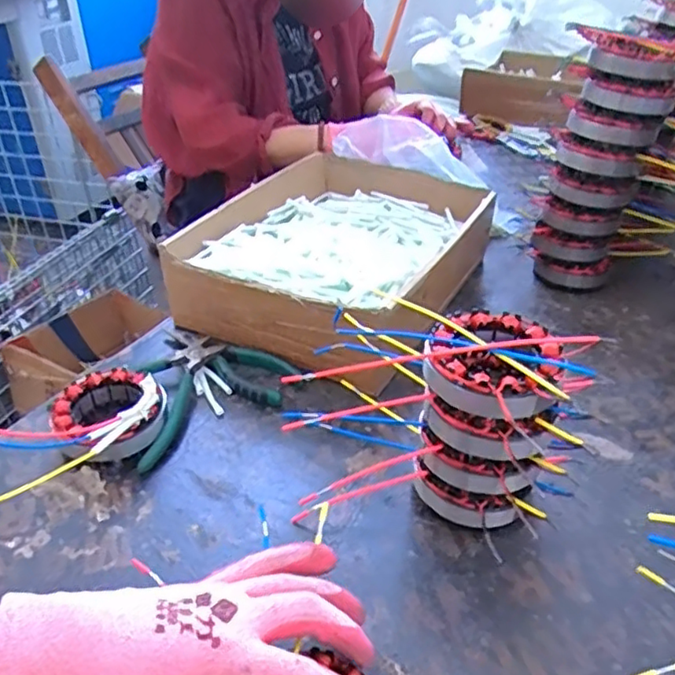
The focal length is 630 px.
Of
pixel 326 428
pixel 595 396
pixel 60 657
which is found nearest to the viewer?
pixel 60 657

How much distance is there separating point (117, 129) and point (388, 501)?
1.032m

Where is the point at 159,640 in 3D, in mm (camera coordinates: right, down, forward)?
(-82, 139, 289)

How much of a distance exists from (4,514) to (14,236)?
1233 mm

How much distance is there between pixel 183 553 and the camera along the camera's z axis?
429 millimetres

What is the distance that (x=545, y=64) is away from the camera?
1.292 metres

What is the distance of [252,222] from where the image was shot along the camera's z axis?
691mm

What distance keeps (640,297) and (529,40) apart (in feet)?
2.816

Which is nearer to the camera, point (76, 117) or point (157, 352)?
point (157, 352)

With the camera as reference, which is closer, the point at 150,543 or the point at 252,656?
the point at 252,656

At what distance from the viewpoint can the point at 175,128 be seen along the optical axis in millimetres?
1051

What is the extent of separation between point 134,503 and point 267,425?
123mm

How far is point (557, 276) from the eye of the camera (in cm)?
71.1

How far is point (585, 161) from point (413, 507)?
0.406 m

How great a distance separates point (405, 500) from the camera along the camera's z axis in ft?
1.529

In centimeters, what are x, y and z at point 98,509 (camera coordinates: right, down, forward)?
(-17.2, 12.4, 45.5)

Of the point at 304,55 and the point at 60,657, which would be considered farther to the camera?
the point at 304,55

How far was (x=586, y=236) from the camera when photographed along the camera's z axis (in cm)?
67.5

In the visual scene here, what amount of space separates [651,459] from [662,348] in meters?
0.170

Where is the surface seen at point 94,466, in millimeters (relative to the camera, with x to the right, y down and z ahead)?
(-186, 98, 481)

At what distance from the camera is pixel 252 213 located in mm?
692

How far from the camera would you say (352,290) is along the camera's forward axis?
571 mm

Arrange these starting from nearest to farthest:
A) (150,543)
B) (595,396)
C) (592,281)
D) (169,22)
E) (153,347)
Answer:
1. (150,543)
2. (595,396)
3. (153,347)
4. (592,281)
5. (169,22)
